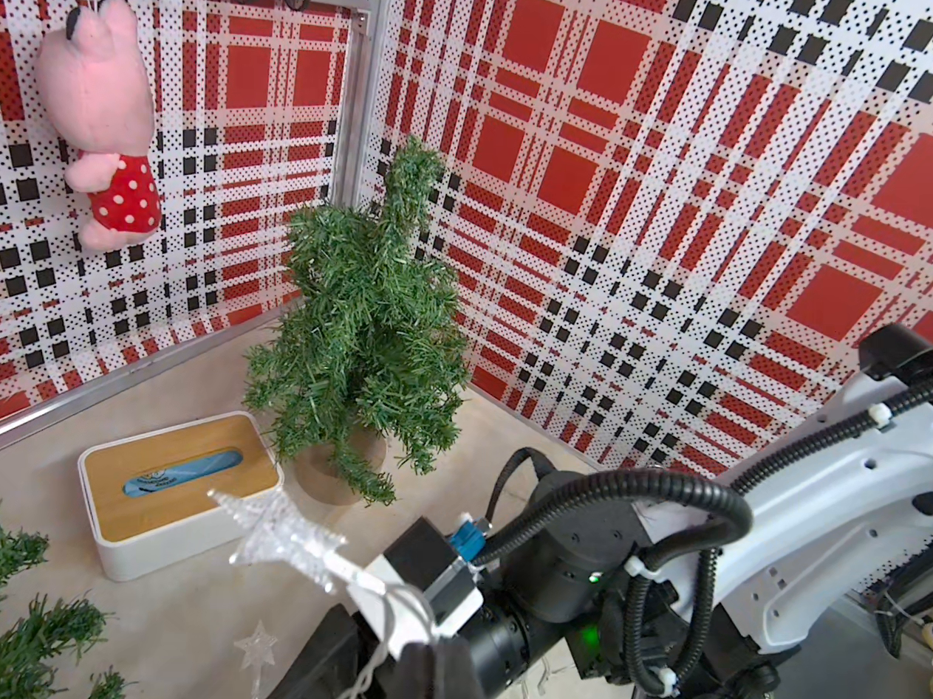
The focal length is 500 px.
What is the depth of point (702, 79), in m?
0.586
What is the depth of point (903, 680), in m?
0.644
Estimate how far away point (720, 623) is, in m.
0.466
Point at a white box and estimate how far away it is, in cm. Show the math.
Pixel: (154, 517)
Edge pixels: (168, 427), (200, 553)
Size in the image = √((200 − 168)² + (553 − 427)²) = 130 px
Actual size ≈ 13.5 cm
Distance from the camera = focal length × actual size ÷ size in the image = 500 × 13.5 ÷ 130 = 51.9 cm
